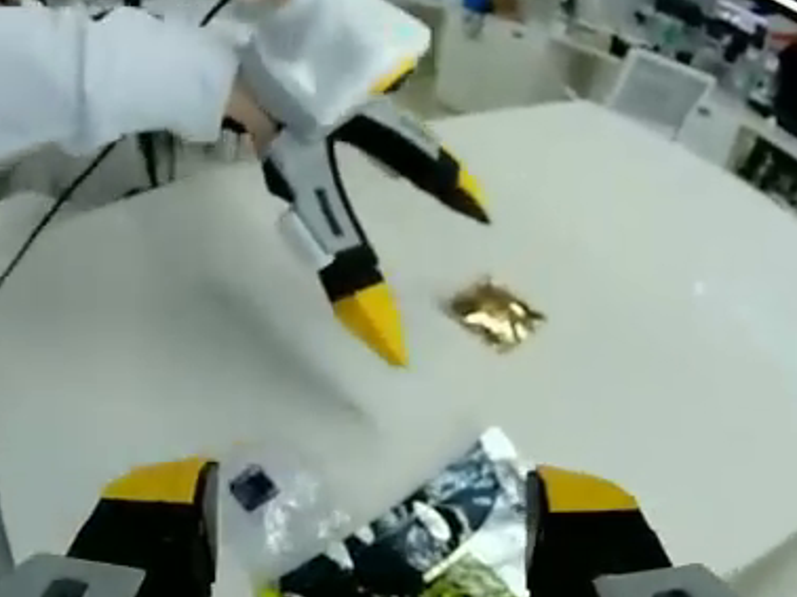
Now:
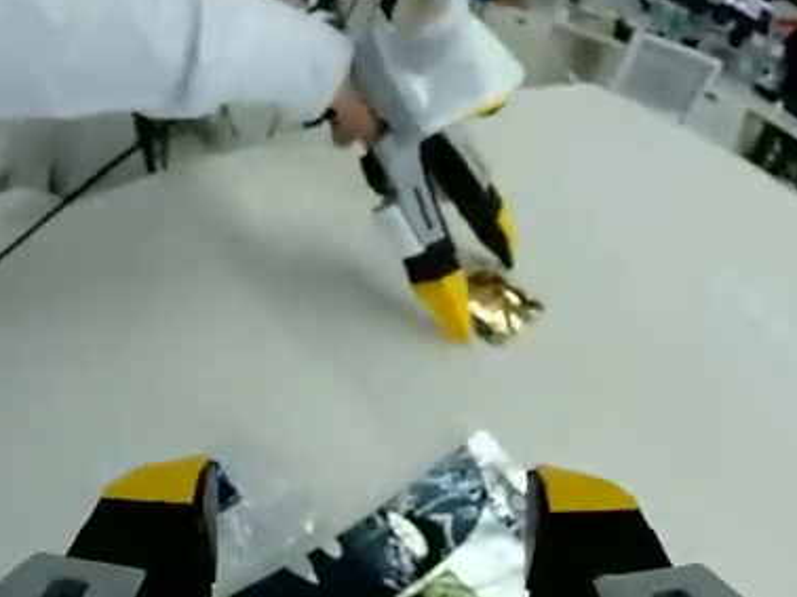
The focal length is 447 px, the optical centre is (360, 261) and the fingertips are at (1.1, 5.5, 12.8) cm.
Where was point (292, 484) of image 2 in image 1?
[323, 477]
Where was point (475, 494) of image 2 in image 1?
[489, 485]
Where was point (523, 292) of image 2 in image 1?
[527, 304]
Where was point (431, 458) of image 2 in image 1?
[449, 454]
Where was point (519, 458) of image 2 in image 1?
[527, 454]
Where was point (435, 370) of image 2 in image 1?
[449, 375]
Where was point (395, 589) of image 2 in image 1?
[421, 570]
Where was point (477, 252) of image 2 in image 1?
[483, 266]
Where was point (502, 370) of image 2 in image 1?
[509, 375]
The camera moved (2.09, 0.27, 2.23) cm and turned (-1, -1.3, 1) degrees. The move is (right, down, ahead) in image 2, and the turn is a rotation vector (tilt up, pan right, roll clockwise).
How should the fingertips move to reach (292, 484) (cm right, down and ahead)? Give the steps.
Same point in image 1: (323, 477)
Lens distortion: too large to triangulate
Estimated depth ≈ 19.8 cm
Right of the camera ≈ -3.4 cm
Down from the camera ≈ 10.9 cm
Offset = (right, down, depth) - fingertips = (-3.4, 10.9, 19.8) - (1.1, 5.5, 12.8) = (-4.5, 5.4, 7.0) cm
Between the fingers? no
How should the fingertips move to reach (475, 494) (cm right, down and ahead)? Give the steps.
Same point in image 1: (489, 485)
Lens distortion: too large to triangulate
Estimated depth ≈ 19.2 cm
Right of the camera ≈ 5.6 cm
Down from the camera ≈ 11.4 cm
Offset = (right, down, depth) - fingertips = (5.6, 11.4, 19.2) - (1.1, 5.5, 12.8) = (4.5, 5.9, 6.4) cm
Between the fingers? no
